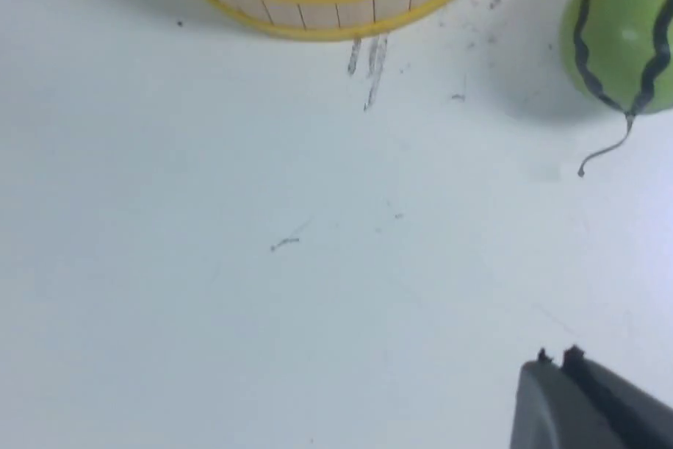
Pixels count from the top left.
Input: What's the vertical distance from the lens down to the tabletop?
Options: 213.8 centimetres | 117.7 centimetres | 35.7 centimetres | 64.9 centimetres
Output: 35.7 centimetres
